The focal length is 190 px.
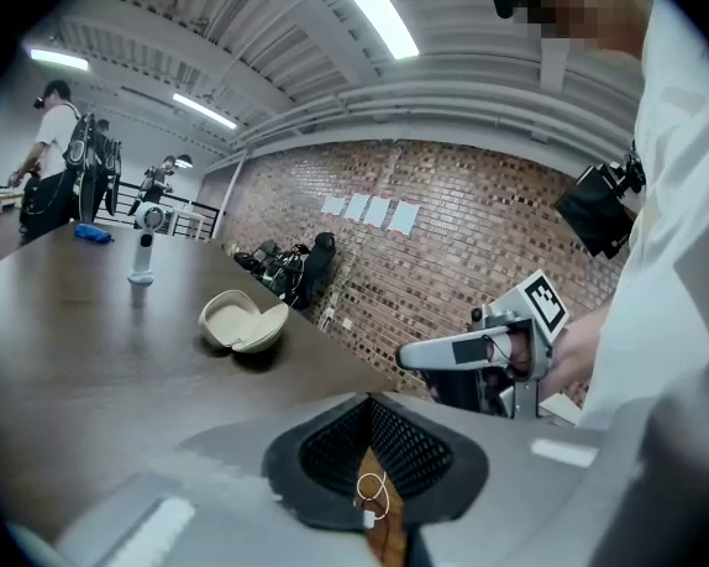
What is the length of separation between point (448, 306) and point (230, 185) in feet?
16.02

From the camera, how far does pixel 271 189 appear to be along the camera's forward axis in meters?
2.80

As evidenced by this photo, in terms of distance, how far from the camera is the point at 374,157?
1.84 metres

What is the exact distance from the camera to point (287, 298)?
1.55 m

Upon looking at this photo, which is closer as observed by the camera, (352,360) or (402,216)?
(352,360)

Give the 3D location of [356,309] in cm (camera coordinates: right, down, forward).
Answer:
(1.7, 24.5, 174.2)

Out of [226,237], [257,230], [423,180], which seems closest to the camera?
[423,180]

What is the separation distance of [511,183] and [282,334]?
1.85 m

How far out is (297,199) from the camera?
2.40 meters

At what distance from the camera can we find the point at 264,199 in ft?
9.37

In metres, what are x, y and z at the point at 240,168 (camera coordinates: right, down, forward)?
(-2.657, -2.707, 3.636)

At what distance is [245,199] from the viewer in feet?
10.79

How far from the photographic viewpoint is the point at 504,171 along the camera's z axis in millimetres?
1167

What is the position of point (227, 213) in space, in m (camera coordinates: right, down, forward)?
(-2.877, -1.634, 3.698)

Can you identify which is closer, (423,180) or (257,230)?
(423,180)

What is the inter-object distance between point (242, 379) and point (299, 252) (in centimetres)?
154.5

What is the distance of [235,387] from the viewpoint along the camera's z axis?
0.20 m

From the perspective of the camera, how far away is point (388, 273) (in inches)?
63.68

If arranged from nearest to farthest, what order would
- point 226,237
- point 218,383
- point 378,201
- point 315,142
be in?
point 218,383
point 378,201
point 315,142
point 226,237

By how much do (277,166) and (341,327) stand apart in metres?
2.96

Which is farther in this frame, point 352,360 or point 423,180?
point 423,180

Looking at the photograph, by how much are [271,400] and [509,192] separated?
185.6 cm

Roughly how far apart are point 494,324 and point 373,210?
1773 millimetres
